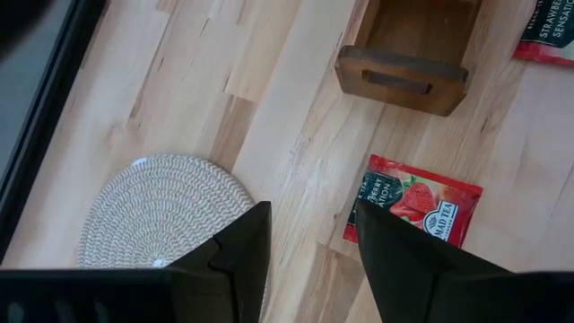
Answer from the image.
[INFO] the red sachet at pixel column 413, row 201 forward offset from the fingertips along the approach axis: 8.5 centimetres
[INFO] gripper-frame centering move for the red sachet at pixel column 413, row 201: right by 7.6 centimetres / down by 3.8 centimetres
